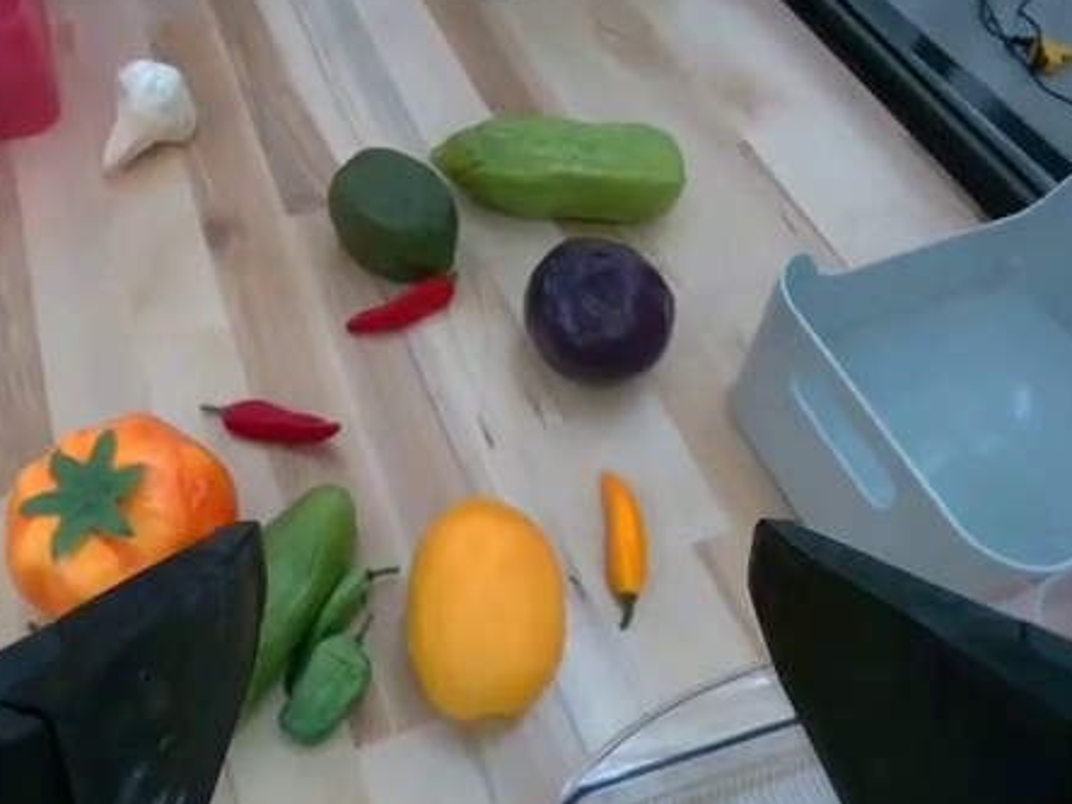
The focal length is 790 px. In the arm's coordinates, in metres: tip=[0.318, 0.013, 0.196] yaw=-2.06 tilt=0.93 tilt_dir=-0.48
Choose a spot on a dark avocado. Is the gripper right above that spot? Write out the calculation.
Dark avocado: at (392, 208)
Where the gripper would land: (479, 780)
Error right in the image ≈ -0.037 m
Error up in the image ≈ 0.236 m
Image right, in the arm's axes = (cos(yaw), sin(yaw)) = (cos(-2.06), sin(-2.06)) = (-0.470, -0.883)
Image up, in the arm's axes = (-sin(yaw), cos(yaw)) = (0.883, -0.470)
Move = error right * image right + error up * image up = -0.037 * (-0.470, -0.883) + 0.236 * (0.883, -0.470) = (0.226, -0.078) m
Target = tip + move = (0.318, 0.013) + (0.226, -0.078) = (0.544, -0.065) m
Length of the move = sqrt(0.226^2 + (-0.078)^2) = 0.239 m
Lined up (within 0.02 m)? 0.239 >= 0.02, so no
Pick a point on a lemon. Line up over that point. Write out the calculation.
Lemon: at (481, 612)
Where the gripper would land: (479, 780)
Error right in the image ≈ 0.000 m
Error up in the image ≈ 0.044 m
Image right, in the arm's axes = (cos(yaw), sin(yaw)) = (cos(-2.06), sin(-2.06)) = (-0.470, -0.883)
Image up, in the arm's axes = (-sin(yaw), cos(yaw)) = (0.883, -0.470)
Move = error right * image right + error up * image up = 0.000 * (-0.470, -0.883) + 0.044 * (0.883, -0.470) = (0.039, -0.021) m
Target = tip + move = (0.318, 0.013) + (0.039, -0.021) = (0.357, -0.008) m
Length of the move = sqrt(0.039^2 + (-0.021)^2) = 0.044 m
Lined up to begin with (within 0.02 m)? 0.044 >= 0.02, so no
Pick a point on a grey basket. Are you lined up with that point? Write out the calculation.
Grey basket: at (1008, 397)
Where the gripper would land: (479, 780)
Error right in the image ≈ 0.250 m
Error up in the image ≈ 0.165 m
Image right, in the arm's axes = (cos(yaw), sin(yaw)) = (cos(-2.06), sin(-2.06)) = (-0.470, -0.883)
Image up, in the arm's axes = (-sin(yaw), cos(yaw)) = (0.883, -0.470)
Move = error right * image right + error up * image up = 0.250 * (-0.470, -0.883) + 0.165 * (0.883, -0.470) = (0.028, -0.298) m
Target = tip + move = (0.318, 0.013) + (0.028, -0.298) = (0.346, -0.285) m
Length of the move = sqrt(0.028^2 + (-0.298)^2) = 0.299 m
Lined up (within 0.02 m)? 0.299 >= 0.02, so no
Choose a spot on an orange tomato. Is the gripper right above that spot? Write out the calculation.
Orange tomato: at (117, 503)
Where the gripper would land: (479, 780)
Error right in the image ≈ -0.122 m
Error up in the image ≈ 0.077 m
Image right, in the arm's axes = (cos(yaw), sin(yaw)) = (cos(-2.06), sin(-2.06)) = (-0.470, -0.883)
Image up, in the arm's axes = (-sin(yaw), cos(yaw)) = (0.883, -0.470)
Move = error right * image right + error up * image up = -0.122 * (-0.470, -0.883) + 0.077 * (0.883, -0.470) = (0.125, 0.072) m
Target = tip + move = (0.318, 0.013) + (0.125, 0.072) = (0.443, 0.085) m
Length of the move = sqrt(0.125^2 + 0.072^2) = 0.144 m
Lined up (within 0.02 m)? 0.144 >= 0.02, so no
